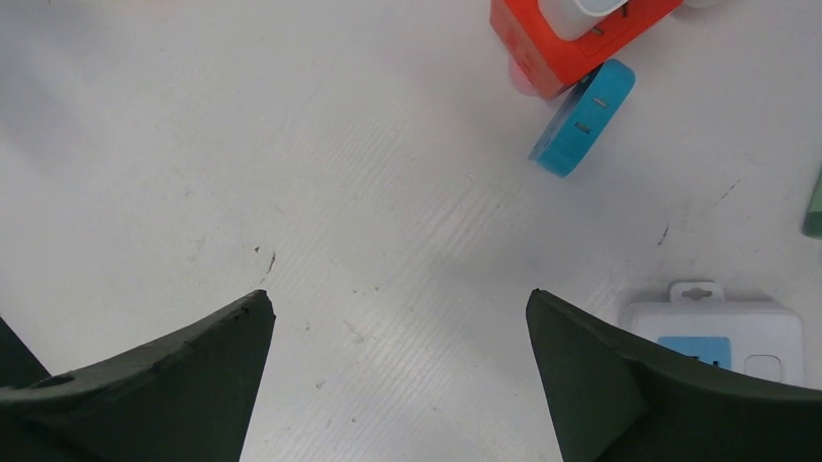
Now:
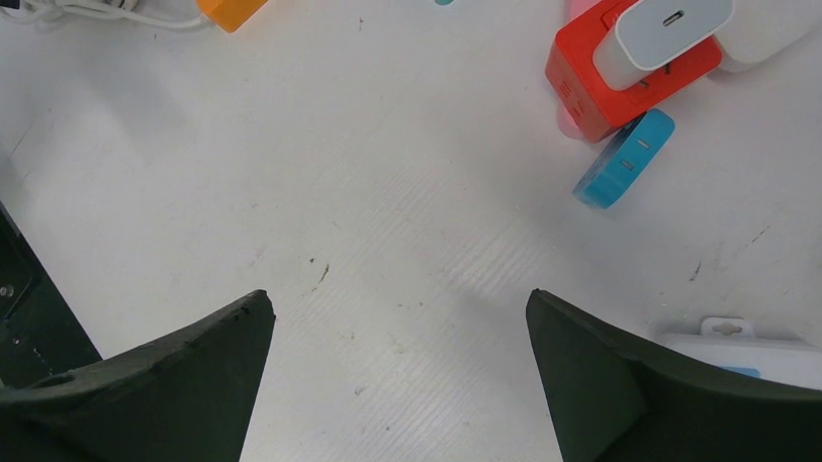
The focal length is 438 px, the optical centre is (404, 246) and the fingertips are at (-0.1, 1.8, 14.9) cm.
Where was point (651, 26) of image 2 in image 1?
out of view
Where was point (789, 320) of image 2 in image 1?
[760, 280]
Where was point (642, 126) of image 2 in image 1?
[598, 82]
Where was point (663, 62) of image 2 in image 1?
[616, 5]
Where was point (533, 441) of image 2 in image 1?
[502, 422]
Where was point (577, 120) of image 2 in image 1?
[529, 76]
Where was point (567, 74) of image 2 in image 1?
[512, 24]
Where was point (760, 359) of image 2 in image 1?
[731, 326]
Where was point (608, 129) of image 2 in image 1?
[561, 87]
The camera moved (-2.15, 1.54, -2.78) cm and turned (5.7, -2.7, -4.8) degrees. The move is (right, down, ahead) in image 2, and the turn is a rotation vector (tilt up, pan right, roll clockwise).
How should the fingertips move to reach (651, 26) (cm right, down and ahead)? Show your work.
Same point in image 1: out of view, so can't triangulate
Estimated depth ~ 17.6 cm
Right of the camera ~ 10.0 cm
Down from the camera ~ -9.0 cm
Offset = (right, down, depth) - fingertips = (10.0, -9.0, 17.6) - (-0.1, 1.8, 14.9) = (10.1, -10.8, 2.7) cm
Would closing now pinch that exact spot? no
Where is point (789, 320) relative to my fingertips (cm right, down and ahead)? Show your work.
Same point in image 1: (760, 280)
Lens distortion: small
With the camera's turn undone = (760, 280) rotated by (-5.7, 2.7, 4.8) degrees = (796, 359)
Parallax in y = 359 - 320 = 39 px
Pixels from centre = 359 - 246 = 113 px
Depth = (focal length * move down - pixels from centre * move ahead) / parallax = (438 * 1.54 - 113 * (-2.78)) / 39 = (674.52 - (-314.14)) / 39 = 988.66 / 39 = 25.4 cm
Right of the camera ~ 22.6 cm
Down from the camera ~ 4.4 cm
Offset = (right, down, depth) - fingertips = (22.6, 4.4, 25.4) - (-0.1, 1.8, 14.9) = (22.7, 2.6, 10.5) cm
Would closing now pinch that exact spot? no
